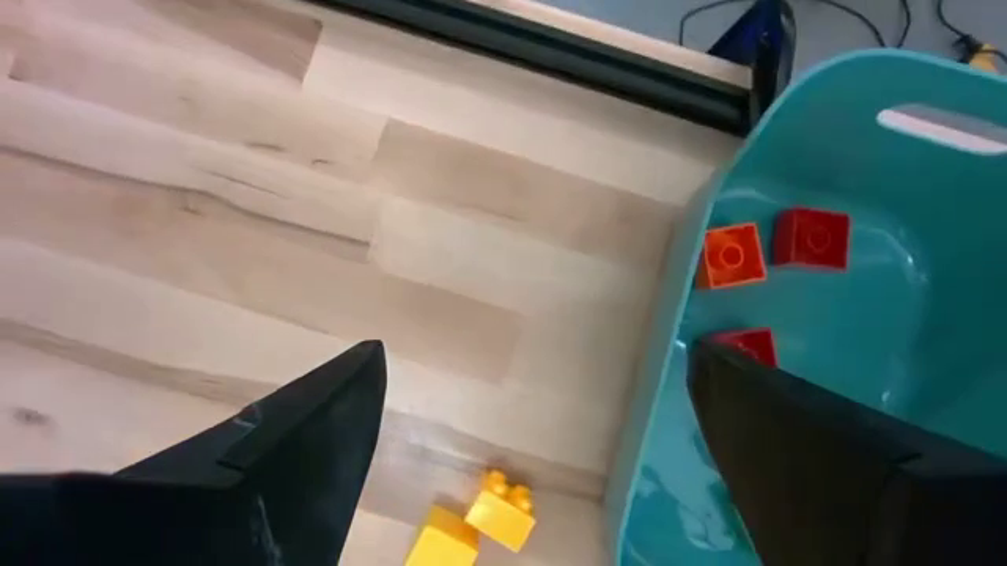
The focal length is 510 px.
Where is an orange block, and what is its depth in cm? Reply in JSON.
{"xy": [732, 264], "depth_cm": 28.0}
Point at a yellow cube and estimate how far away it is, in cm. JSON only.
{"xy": [460, 540], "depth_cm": 26.1}
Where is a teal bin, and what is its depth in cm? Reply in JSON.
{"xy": [886, 327], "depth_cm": 29.8}
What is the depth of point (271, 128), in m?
0.300
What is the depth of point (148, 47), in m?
0.300
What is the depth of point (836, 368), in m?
0.297
